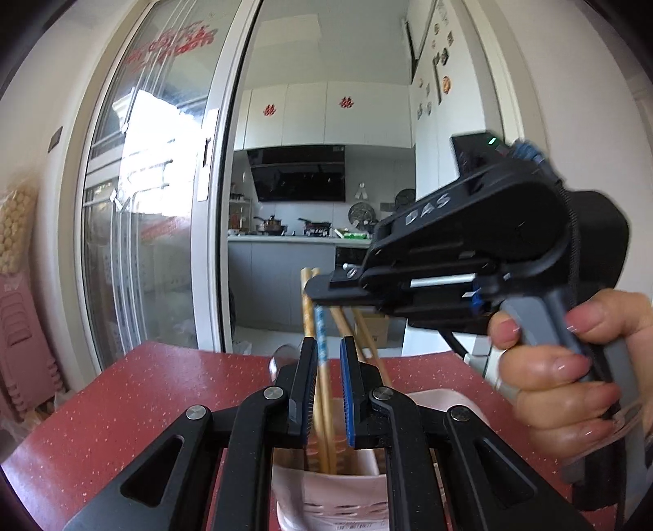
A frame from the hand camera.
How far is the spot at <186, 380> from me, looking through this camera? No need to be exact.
38 cm
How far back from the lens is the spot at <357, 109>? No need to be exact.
180 cm
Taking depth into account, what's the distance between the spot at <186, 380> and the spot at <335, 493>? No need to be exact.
38 cm
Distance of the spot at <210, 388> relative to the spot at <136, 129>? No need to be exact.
74 cm
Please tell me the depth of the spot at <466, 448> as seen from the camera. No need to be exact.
5 cm
